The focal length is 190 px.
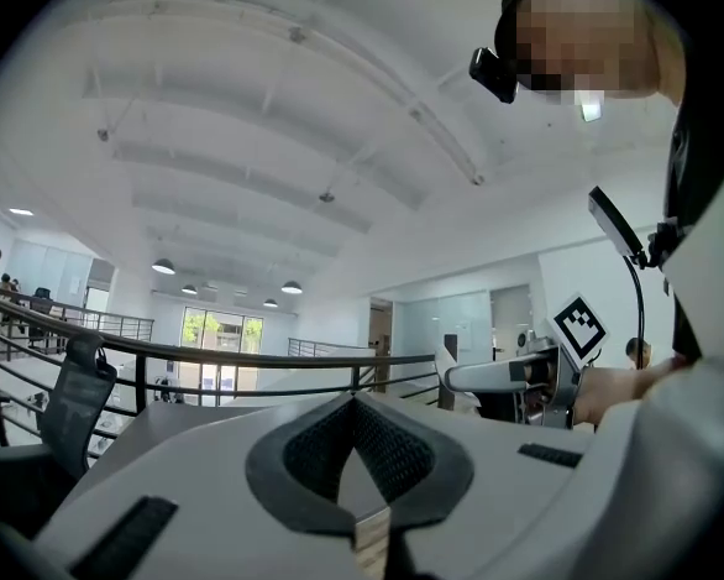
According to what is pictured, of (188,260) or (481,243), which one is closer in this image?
(481,243)

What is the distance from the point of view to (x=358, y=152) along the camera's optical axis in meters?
2.303

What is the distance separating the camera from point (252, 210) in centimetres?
381.9

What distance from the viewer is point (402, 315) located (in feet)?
18.837

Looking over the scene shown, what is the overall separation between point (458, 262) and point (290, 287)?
3.971 metres

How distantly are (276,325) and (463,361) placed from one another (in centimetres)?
623.9

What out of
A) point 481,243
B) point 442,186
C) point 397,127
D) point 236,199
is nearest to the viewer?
point 397,127

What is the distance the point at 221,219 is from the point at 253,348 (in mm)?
4419

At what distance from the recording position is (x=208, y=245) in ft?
15.317

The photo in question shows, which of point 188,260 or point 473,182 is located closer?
point 473,182

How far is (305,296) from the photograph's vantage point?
653.8cm

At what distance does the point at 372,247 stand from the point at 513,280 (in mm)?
3241

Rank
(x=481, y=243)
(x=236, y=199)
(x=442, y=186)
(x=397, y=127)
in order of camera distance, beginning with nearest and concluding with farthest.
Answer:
(x=397, y=127) < (x=481, y=243) < (x=442, y=186) < (x=236, y=199)

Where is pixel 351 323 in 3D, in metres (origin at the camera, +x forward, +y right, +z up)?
(4.730, -0.269, -0.860)

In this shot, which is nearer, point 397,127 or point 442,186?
point 397,127

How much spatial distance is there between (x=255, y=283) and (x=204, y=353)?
21.025 feet

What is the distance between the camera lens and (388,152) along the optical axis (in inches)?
95.98

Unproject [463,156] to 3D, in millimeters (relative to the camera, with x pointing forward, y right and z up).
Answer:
(2069, 1382, 1819)

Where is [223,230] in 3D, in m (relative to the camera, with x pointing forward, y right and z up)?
(4.219, -3.722, 1.639)

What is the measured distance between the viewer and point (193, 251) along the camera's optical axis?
4806mm

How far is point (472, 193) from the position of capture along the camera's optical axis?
2.597 m

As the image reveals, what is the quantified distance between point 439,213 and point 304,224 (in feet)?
10.229

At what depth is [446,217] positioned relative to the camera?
115.23 inches
